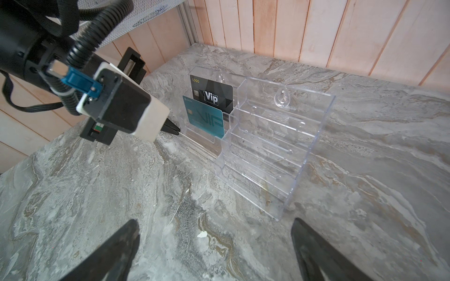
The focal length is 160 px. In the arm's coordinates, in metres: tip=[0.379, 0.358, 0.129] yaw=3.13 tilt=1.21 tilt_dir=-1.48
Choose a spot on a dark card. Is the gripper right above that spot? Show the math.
Dark card: pixel (213, 93)
Spot straight below the gripper: (238, 255)
Error right in the image: about -0.006 m
Error up in the image: about 0.178 m
Image right, in the arm's axes = (cos(yaw), sin(yaw)) = (cos(3.13), sin(3.13)) = (-1.000, 0.012)
Image up, in the arm's axes = (-sin(yaw), cos(yaw)) = (-0.012, -1.000)
Move = error right * image right + error up * image up = -0.006 * (-1.000, 0.012) + 0.178 * (-0.012, -1.000) = (0.004, -0.178) m
Target = tip + move = (0.379, 0.358) + (0.004, -0.178) = (0.383, 0.180) m
Distance to move = sqrt(0.004^2 + (-0.178)^2) = 0.178 m
Lined up (within 0.02 m)? 0.178 >= 0.02, so no
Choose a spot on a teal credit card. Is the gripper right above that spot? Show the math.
Teal credit card: pixel (205, 116)
Spot straight below the gripper: (238, 255)
Error right in the image: about -0.026 m
Error up in the image: about 0.163 m
Image right, in the arm's axes = (cos(yaw), sin(yaw)) = (cos(3.13), sin(3.13)) = (-1.000, 0.012)
Image up, in the arm's axes = (-sin(yaw), cos(yaw)) = (-0.012, -1.000)
Move = error right * image right + error up * image up = -0.026 * (-1.000, 0.012) + 0.163 * (-0.012, -1.000) = (0.024, -0.163) m
Target = tip + move = (0.379, 0.358) + (0.024, -0.163) = (0.403, 0.195) m
Distance to move = sqrt(0.024^2 + (-0.163)^2) = 0.165 m
Lined up (within 0.02 m)? 0.165 >= 0.02, so no
